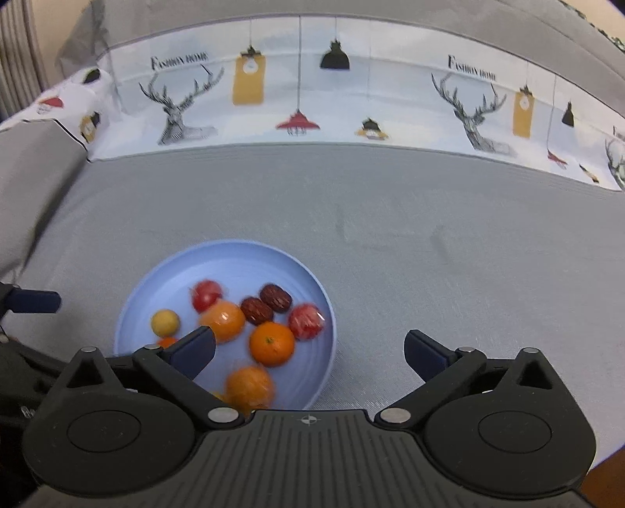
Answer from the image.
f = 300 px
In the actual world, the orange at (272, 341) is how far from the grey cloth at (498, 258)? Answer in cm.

28.2cm

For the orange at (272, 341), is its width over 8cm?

No

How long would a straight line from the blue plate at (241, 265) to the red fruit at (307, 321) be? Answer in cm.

10.0cm

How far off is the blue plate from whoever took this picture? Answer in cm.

29.1cm

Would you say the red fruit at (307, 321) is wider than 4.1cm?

No

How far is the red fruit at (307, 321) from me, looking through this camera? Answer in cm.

22.9cm

